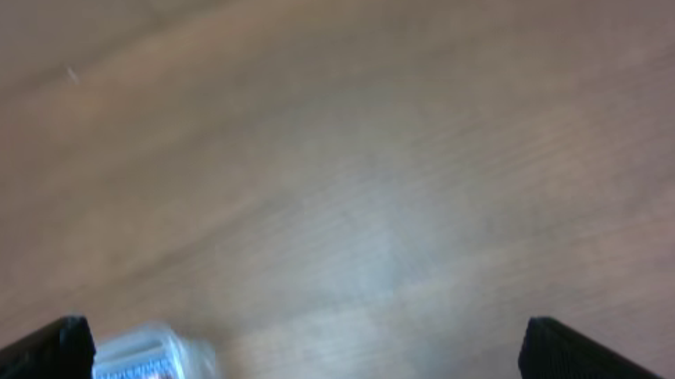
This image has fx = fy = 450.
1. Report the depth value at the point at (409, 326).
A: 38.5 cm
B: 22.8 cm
A: 38.5 cm
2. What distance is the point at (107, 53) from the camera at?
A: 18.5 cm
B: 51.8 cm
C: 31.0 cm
B: 51.8 cm
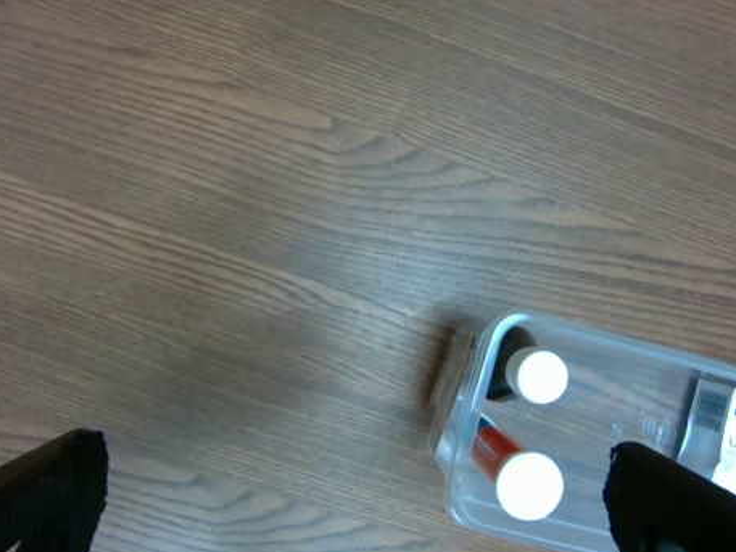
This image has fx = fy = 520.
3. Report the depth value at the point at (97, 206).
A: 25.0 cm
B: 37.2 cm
B: 37.2 cm
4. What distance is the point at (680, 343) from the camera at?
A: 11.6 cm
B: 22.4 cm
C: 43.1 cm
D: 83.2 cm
C: 43.1 cm
